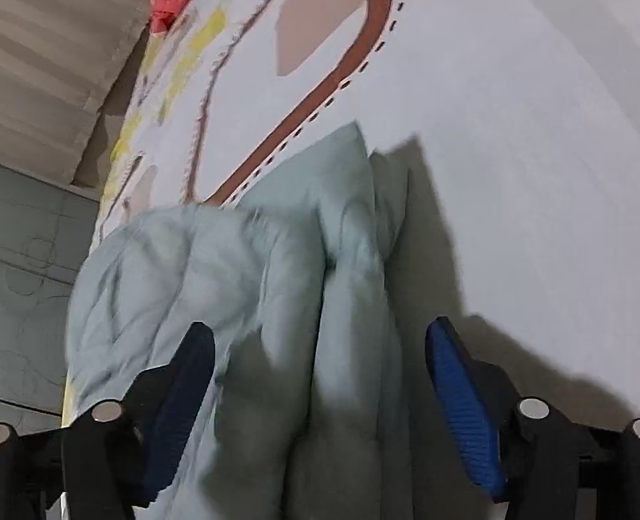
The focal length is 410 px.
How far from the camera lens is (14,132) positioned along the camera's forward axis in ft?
5.619

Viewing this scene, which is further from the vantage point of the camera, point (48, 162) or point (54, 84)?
point (48, 162)

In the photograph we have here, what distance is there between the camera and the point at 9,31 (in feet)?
4.006

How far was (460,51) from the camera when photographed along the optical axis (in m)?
0.143

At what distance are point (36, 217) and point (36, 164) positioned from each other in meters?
0.310

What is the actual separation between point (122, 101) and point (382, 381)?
83.55 inches

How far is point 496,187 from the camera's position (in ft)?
0.392

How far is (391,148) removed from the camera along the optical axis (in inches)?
6.38

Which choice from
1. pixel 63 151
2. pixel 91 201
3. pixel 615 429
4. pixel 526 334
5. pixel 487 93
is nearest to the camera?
pixel 615 429

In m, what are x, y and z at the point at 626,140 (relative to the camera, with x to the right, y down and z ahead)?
(0.084, -0.031, 0.086)

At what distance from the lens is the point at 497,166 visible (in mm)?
121

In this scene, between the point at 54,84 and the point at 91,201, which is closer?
the point at 54,84

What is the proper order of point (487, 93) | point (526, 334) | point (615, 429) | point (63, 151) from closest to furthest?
point (615, 429) < point (526, 334) < point (487, 93) < point (63, 151)

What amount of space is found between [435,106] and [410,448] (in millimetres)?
124

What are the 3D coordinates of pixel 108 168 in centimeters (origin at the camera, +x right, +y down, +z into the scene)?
(-125.2, -51.7, 216.5)

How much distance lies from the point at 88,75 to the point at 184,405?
1.957 metres

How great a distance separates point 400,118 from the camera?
0.534 feet

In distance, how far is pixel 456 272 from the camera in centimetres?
12.4

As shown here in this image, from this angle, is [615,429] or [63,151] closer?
[615,429]

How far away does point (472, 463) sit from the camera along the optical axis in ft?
0.243

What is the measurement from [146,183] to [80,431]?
1.611 ft

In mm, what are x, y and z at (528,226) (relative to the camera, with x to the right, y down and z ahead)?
(60, -9, 108)
